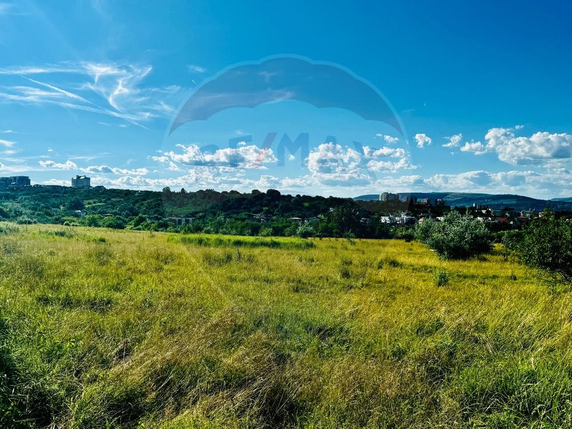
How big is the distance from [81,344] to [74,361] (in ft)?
1.36

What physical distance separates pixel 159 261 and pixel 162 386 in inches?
281

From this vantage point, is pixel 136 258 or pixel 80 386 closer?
pixel 80 386

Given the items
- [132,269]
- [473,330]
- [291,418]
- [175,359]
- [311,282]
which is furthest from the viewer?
[132,269]

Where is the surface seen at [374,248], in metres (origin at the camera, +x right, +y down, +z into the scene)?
(2.15, 0.82, 7.59)

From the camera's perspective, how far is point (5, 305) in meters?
6.30

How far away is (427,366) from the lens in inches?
184

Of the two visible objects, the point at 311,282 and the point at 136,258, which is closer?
the point at 311,282

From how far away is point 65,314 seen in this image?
604 centimetres

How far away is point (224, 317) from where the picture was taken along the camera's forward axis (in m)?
6.08

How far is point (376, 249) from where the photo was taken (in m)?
7.65

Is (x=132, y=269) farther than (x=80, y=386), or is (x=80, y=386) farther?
(x=132, y=269)

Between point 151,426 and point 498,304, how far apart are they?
7.27m

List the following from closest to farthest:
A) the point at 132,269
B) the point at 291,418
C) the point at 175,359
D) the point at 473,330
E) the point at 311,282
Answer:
the point at 291,418
the point at 175,359
the point at 473,330
the point at 311,282
the point at 132,269

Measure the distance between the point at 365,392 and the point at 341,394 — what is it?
311 millimetres

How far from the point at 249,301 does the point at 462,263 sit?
1267 centimetres

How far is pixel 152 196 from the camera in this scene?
12.4 m

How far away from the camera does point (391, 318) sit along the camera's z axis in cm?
605

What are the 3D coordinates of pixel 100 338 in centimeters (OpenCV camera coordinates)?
(-313, 209, 530)

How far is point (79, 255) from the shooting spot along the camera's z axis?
11.4m

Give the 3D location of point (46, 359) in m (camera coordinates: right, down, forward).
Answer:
(-3.44, 2.09, 4.51)

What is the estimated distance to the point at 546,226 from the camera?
471 inches

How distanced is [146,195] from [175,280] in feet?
19.4
